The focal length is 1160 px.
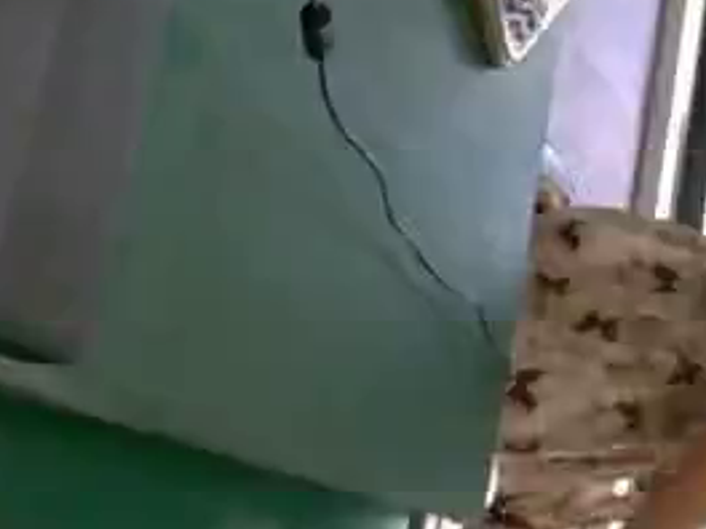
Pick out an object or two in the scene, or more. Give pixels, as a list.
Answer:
- patterned dress [704, 394]

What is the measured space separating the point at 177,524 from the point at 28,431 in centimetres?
9.8

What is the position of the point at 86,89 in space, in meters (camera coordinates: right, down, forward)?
(-0.082, -0.055, 0.413)

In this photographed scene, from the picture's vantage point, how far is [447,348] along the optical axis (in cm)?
69.9

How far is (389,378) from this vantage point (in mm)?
637

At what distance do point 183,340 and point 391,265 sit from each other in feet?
0.564

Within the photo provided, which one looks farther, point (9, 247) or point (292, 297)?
point (292, 297)

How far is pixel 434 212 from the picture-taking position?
2.212 ft

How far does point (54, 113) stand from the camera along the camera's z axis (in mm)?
402

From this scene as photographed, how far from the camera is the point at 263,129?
527 mm

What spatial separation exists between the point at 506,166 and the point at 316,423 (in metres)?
0.256

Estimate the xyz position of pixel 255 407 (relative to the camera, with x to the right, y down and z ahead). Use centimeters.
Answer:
(-4.1, 6.4, 53.3)

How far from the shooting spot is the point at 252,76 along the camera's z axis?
51.7 centimetres

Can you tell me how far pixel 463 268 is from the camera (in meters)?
0.714

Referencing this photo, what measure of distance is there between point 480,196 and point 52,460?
0.335 m

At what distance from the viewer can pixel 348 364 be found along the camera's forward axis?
0.600 m
